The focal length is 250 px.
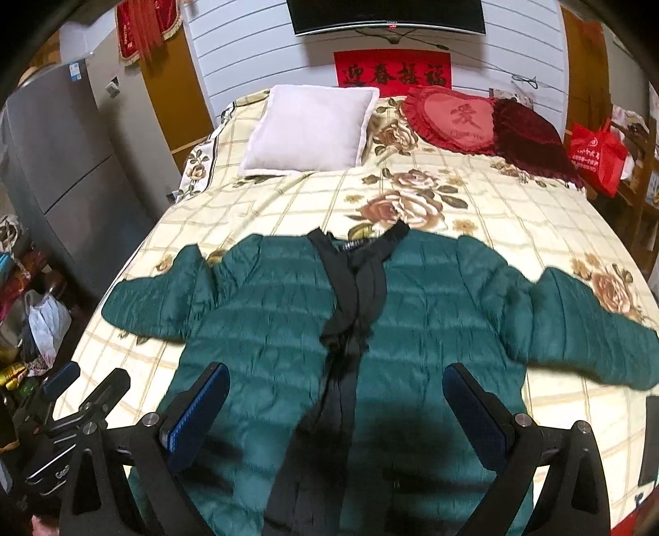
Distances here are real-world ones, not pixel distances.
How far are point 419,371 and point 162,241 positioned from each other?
688 mm

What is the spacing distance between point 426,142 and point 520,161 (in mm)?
400

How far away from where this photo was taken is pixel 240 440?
8.95 inches

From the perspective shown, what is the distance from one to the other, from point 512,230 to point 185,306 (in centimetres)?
62.0

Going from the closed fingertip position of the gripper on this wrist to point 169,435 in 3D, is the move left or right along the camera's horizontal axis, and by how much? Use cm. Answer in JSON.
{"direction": "left", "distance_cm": 5.2}

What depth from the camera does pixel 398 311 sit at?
0.319 m

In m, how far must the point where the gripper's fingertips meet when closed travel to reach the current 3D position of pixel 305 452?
0.147

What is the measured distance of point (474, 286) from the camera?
309mm

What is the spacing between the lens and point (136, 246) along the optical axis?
3.808 feet

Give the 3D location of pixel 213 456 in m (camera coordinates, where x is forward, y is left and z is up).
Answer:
(0.216, 0.131, -0.181)

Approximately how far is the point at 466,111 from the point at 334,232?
856mm

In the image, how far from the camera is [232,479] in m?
0.195

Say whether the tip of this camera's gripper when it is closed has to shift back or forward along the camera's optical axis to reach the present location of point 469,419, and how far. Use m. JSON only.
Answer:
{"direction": "back", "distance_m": 0.049}

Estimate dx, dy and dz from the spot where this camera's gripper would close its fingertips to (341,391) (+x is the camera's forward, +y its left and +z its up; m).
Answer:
(0.124, -0.009, -0.068)

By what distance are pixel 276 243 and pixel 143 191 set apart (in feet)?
5.202

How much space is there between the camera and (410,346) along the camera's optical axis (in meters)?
0.281

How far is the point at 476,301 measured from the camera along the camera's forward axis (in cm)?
29.6

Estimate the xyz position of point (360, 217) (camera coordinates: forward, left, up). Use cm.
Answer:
(50.5, -5.9, 15.5)

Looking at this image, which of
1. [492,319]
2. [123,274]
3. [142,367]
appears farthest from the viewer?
[123,274]

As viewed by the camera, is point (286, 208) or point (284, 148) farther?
point (284, 148)

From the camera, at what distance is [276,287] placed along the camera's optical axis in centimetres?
37.3

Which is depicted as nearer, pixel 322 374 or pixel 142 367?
pixel 322 374

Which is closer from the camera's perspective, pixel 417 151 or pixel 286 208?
pixel 286 208

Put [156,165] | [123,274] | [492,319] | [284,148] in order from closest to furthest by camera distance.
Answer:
1. [492,319]
2. [123,274]
3. [284,148]
4. [156,165]

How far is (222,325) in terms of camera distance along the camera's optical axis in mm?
339

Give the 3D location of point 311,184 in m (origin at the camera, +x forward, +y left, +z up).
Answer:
(0.650, 0.056, 0.297)

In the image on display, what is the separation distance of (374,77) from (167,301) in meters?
1.111
